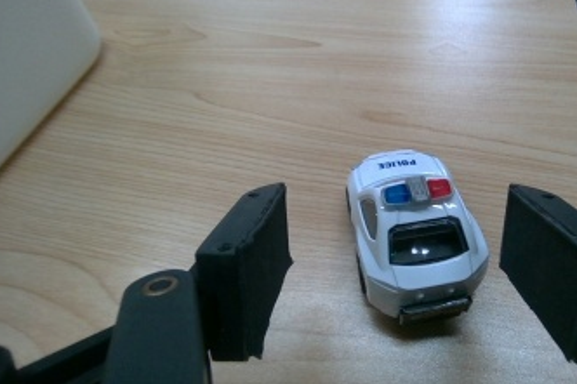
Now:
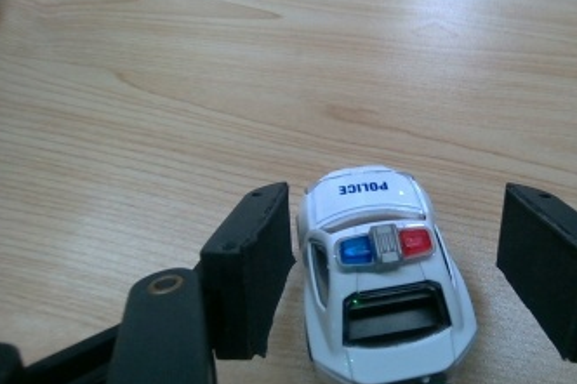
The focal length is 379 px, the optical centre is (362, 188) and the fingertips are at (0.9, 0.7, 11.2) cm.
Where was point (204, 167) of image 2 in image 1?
[268, 160]
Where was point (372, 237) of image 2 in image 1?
[407, 184]
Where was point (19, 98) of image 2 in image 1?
[123, 115]
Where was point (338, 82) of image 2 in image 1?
[370, 92]
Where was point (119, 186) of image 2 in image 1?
[203, 176]
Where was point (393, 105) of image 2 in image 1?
[416, 108]
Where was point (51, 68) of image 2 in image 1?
[144, 92]
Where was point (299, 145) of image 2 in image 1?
[342, 141]
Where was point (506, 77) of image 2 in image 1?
[509, 83]
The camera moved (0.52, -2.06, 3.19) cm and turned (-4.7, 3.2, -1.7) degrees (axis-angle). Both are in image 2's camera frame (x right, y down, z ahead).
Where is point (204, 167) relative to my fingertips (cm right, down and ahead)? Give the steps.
Match in image 1: (268, 160)
Lens distortion: small
Corrected for the turn = (268, 160) rotated by (4.7, -3.2, 1.7) degrees = (245, 125)
Parallax in y = 125 - 167 = -42 px
Pixels from centre = 125 - 188 = -63 px
Depth = (focal length * move down - pixels from centre * move ahead) / parallax = (379 * (-2.06) - (-63) * 3.19) / (-42) = (-780.74 - (-200.97)) / (-42) = -579.77 / (-42) = 13.8 cm
Right of the camera = (x - centre x) * depth / focal length = (204 - 362) * 13.8 / 379 = -5.8 cm
Down from the camera = (y - centre y) * depth / focal length = (167 - 188) * 13.8 / 379 = -0.8 cm
From the fingertips = (right, down, depth) - fingertips = (-5.8, -0.8, 13.8) - (0.9, 0.7, 11.2) = (-6.7, -1.5, 2.6) cm
If I closed now, would that point be between the fingertips? no
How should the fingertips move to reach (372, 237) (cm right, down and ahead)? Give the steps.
Match in image 1: (407, 184)
Lens distortion: small
Corrected for the turn = (407, 184) rotated by (4.7, -3.2, 1.7) degrees = (386, 154)
Parallax in y = 154 - 237 = -83 px
Pixels from centre = 154 - 188 = -34 px
Depth = (focal length * move down - pixels from centre * move ahead) / parallax = (379 * (-2.06) - (-34) * 3.19) / (-83) = (-780.74 - (-108.46)) / (-83) = -672.28 / (-83) = 8.1 cm
Right of the camera = (x - centre x) * depth / focal length = (372 - 362) * 8.1 / 379 = 0.2 cm
Down from the camera = (y - centre y) * depth / focal length = (237 - 188) * 8.1 / 379 = 1.0 cm
From the fingertips = (right, down, depth) - fingertips = (0.2, 1.0, 8.1) - (0.9, 0.7, 11.2) = (-0.7, 0.3, -3.1) cm
If I closed now, would that point be between the fingertips? maybe
